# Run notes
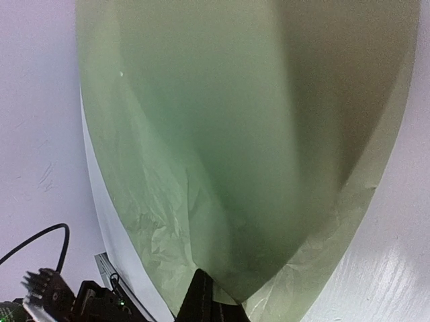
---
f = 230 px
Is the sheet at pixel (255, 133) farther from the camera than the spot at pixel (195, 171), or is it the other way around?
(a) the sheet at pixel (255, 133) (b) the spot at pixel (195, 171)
b

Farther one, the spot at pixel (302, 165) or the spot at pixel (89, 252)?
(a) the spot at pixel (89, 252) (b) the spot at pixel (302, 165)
a

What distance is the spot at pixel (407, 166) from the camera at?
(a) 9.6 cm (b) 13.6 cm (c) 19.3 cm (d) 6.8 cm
d

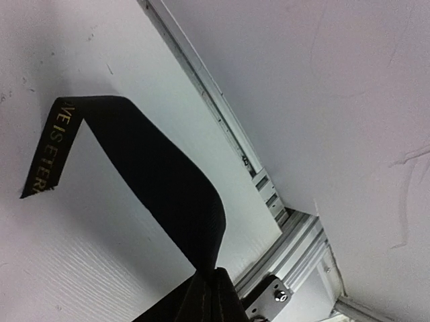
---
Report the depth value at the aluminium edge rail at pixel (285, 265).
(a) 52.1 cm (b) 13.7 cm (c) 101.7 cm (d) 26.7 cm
d

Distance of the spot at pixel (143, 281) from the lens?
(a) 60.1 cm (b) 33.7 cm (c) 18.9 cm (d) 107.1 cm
c

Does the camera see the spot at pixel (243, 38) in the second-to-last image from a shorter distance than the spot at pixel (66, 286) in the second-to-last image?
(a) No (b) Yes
b

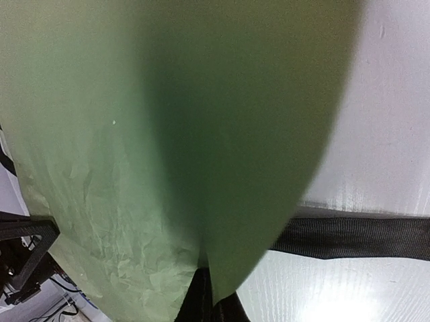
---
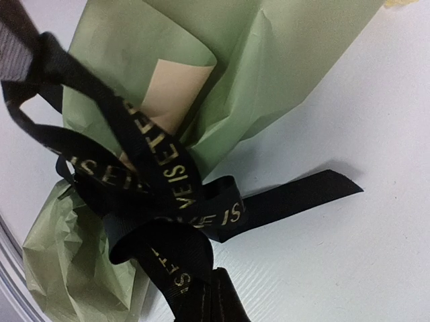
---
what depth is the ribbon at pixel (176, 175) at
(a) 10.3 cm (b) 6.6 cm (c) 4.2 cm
a

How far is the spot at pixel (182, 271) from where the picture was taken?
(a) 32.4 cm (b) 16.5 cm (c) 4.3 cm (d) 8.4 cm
d

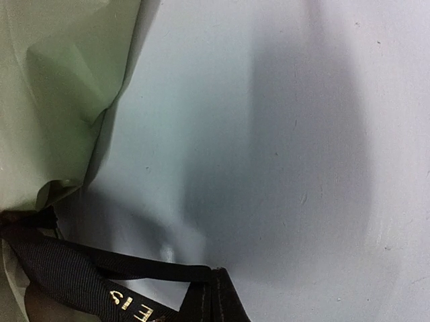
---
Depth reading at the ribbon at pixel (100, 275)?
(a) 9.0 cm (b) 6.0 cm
a

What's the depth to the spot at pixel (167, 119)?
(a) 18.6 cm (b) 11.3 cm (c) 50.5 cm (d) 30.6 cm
b

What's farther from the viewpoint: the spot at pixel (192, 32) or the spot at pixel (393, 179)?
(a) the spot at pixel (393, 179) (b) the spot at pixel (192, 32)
b

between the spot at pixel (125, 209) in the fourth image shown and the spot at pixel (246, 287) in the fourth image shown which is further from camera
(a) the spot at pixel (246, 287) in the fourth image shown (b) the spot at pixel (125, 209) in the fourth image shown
a

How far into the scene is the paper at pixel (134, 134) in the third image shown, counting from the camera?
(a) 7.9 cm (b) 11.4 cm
b

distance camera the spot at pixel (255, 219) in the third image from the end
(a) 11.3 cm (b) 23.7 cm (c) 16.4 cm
a

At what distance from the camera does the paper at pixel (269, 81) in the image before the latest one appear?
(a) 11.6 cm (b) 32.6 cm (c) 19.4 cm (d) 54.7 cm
a

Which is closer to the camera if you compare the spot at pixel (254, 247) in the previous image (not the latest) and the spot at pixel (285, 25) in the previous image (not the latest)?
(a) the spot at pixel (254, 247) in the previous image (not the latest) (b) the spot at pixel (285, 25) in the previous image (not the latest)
b

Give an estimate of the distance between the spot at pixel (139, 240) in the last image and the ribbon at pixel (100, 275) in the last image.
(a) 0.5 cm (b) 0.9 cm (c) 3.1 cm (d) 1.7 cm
c

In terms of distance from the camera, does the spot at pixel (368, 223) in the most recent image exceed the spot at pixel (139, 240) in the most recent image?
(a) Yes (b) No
b

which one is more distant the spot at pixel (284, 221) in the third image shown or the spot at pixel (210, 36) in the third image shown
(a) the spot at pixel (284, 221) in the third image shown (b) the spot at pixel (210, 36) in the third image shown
a

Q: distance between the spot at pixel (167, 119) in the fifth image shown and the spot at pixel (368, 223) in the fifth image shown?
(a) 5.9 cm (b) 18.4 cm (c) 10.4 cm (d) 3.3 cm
c

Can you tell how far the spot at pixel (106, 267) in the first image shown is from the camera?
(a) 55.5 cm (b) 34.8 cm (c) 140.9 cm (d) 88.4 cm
a

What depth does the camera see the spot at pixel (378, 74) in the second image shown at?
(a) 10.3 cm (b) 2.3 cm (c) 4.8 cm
a

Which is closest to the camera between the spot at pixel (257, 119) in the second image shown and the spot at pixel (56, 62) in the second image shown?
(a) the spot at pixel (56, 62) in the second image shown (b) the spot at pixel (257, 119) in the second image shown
a

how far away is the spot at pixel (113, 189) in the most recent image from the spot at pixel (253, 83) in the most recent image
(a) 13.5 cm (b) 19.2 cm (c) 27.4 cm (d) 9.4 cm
d

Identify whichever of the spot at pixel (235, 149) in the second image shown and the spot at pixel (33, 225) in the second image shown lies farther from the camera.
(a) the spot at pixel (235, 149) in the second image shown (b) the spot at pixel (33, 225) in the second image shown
a

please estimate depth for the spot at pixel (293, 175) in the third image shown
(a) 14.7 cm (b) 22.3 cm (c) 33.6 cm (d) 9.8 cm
d

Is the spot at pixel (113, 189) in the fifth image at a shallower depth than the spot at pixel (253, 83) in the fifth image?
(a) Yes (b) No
b

